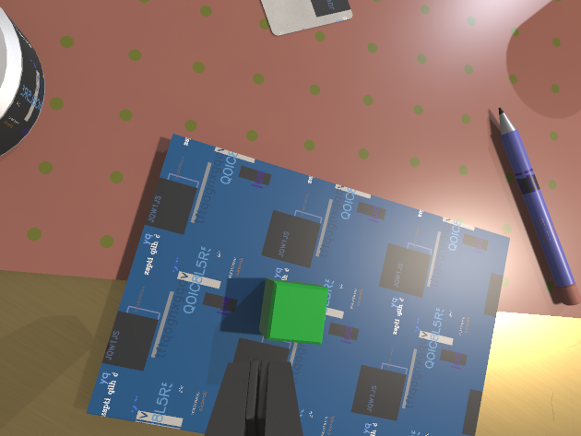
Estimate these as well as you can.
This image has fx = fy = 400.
Q1. Given the pen at pixel 539,212 and the cube at pixel 293,312, return the one farther from the camera. Reply in plain English.
A1. Of the two, the pen at pixel 539,212 and the cube at pixel 293,312, the farther is the pen.

Q2. From this vantage point, how far off is the point at 519,89? No need to be exact. Reply in plain English.
A2. The z-distance from the camera to the point at 519,89 is 0.27 m.

Q3. If I'm looking through this camera, how far away is the book at pixel 314,232? No need to be exact. Reply in plain English.
A3. From where the picture was taken, the book at pixel 314,232 is about 0.22 m away.

Q4. Could you tell me how far apart the pen at pixel 539,212 and the point at 126,5 really are? No need to be exact. Reply in plain English.
A4. Measured in 3D, the distance from the pen at pixel 539,212 to the point at 126,5 is 0.28 m.

Q5. camera to the point at 261,244 distance pls
No need to be exact. Reply in plain English.
A5. Measured from the camera, the point at 261,244 is 0.22 m away.

